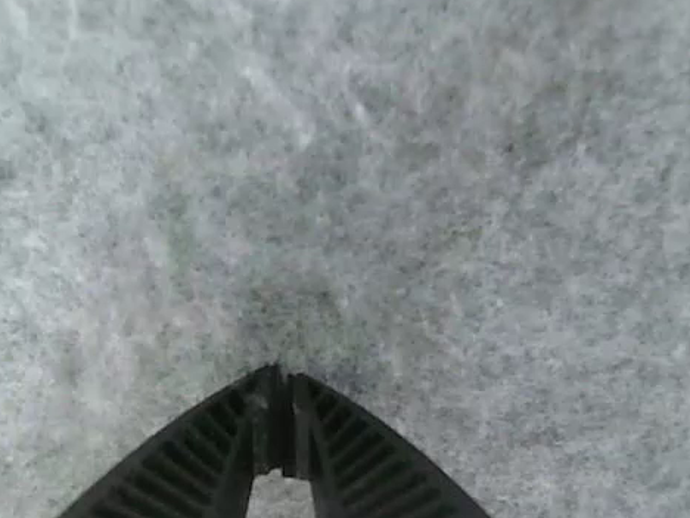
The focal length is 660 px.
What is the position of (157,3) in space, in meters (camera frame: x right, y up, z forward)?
(-0.031, 0.042, 0.111)

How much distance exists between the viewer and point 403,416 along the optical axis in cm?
12.6

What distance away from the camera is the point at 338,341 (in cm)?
12.3

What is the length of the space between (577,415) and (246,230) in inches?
2.83

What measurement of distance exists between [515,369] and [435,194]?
0.037 meters

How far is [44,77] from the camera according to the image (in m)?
0.113

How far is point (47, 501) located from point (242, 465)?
4.9 centimetres

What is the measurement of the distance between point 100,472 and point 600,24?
0.120 m

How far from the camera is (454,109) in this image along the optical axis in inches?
4.55

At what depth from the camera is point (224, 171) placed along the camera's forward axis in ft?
0.382

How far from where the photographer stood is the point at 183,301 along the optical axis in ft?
0.396

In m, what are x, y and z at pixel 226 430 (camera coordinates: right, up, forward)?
(-0.020, -0.028, 0.109)

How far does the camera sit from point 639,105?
0.381 feet

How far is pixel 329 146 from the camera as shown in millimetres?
116

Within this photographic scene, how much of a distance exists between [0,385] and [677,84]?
5.21 inches

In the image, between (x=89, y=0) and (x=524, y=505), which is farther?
(x=524, y=505)

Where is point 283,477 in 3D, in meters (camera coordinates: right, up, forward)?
(-0.011, -0.040, 0.120)

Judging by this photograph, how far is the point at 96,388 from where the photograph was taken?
0.123 m

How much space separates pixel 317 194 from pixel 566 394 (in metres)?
0.061
